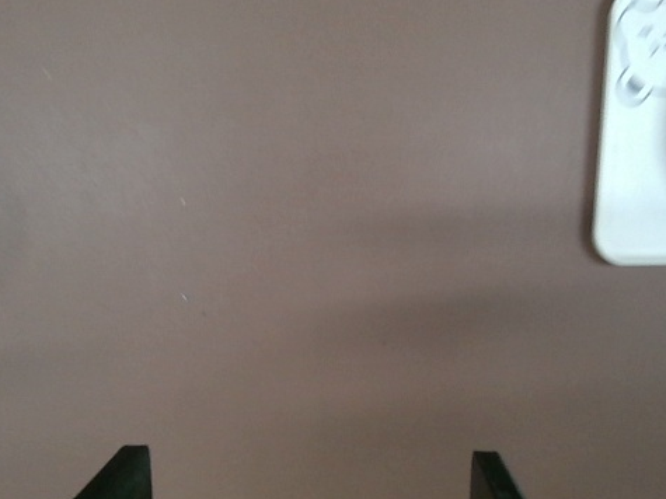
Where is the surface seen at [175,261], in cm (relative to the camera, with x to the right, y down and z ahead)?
(-13.9, 1.1, 48.5)

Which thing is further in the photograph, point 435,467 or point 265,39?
point 435,467

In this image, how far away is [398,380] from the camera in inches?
20.53

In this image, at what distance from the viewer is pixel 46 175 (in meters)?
0.466

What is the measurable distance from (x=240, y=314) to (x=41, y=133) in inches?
8.89

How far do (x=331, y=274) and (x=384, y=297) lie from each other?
56 millimetres

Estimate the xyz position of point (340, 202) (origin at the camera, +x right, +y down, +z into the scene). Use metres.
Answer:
(0.007, -0.042, 0.497)

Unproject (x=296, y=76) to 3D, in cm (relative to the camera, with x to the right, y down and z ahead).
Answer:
(-3.1, -15.1, 48.2)

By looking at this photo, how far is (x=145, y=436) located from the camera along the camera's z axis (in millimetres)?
498

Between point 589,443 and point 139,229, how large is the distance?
496mm

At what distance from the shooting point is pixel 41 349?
0.479 m

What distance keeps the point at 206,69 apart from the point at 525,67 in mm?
288

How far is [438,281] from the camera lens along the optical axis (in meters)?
0.516

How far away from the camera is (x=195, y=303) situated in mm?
491

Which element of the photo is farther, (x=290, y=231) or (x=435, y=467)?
(x=435, y=467)

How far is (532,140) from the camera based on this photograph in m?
0.514

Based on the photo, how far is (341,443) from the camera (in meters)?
0.521

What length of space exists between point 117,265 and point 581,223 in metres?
0.437

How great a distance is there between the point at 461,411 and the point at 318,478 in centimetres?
15.6

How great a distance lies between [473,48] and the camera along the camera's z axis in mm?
498

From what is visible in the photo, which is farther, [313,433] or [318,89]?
[313,433]
